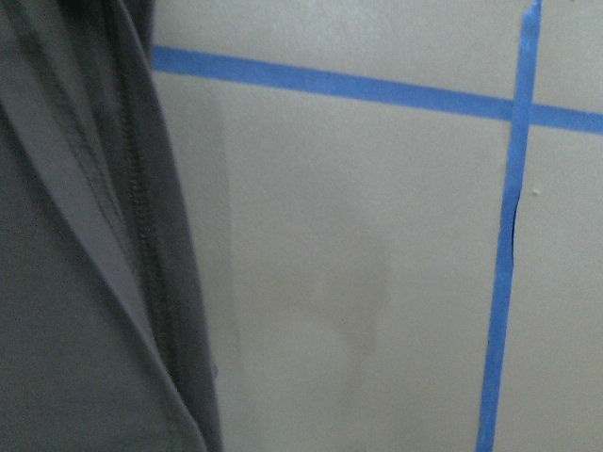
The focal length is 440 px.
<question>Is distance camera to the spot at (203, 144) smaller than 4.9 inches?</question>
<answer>No.</answer>
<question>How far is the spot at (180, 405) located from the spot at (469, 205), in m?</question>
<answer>Approx. 0.17 meters.</answer>
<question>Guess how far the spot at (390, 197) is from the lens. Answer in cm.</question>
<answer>Approx. 22 centimeters.</answer>
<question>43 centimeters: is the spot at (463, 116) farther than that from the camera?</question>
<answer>No.</answer>
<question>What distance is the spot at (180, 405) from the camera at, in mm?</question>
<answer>Approx. 200 millimeters.</answer>
